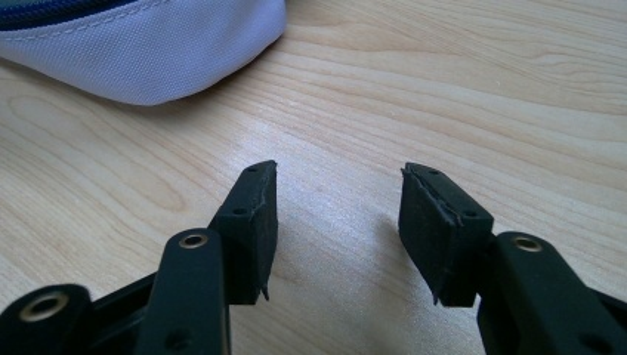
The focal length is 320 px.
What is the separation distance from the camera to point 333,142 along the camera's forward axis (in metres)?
0.131

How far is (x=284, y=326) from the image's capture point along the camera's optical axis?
0.314 ft

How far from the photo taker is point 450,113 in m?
0.140

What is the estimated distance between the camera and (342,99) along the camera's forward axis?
0.143 m

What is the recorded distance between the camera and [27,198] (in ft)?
0.384

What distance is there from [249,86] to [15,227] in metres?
0.102

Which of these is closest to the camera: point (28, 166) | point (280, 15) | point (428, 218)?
point (428, 218)

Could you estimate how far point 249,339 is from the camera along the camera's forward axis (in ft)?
0.308

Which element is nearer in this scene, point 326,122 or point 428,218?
point 428,218

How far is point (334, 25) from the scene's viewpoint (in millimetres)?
171

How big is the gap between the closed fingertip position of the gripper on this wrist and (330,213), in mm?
7

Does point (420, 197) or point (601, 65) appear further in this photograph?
point (601, 65)

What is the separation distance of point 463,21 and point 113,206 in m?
0.192

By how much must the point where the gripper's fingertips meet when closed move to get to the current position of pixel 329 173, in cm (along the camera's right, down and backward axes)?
(-0.3, -0.8, -1.1)

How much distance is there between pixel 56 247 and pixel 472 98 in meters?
0.173

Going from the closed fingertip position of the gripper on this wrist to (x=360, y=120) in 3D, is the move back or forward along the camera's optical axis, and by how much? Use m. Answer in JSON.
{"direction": "forward", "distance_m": 0.025}

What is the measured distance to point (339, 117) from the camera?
0.453ft

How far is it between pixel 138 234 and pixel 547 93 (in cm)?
18.2

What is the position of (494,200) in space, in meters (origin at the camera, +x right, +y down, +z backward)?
(0.067, 0.009, -0.118)

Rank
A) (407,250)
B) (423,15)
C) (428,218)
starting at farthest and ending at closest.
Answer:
(423,15) > (407,250) > (428,218)

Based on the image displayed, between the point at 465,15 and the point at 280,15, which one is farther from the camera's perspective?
the point at 465,15

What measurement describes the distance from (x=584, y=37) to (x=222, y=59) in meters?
0.186

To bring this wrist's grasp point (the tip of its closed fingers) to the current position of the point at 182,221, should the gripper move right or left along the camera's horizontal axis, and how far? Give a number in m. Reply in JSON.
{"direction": "left", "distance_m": 0.055}

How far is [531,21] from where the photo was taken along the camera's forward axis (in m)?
0.176

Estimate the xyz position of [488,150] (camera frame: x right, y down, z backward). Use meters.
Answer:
(0.071, -0.011, -0.130)

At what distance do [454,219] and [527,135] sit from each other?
92 mm

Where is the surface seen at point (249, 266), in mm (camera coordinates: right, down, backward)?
(-13, 19, -67)
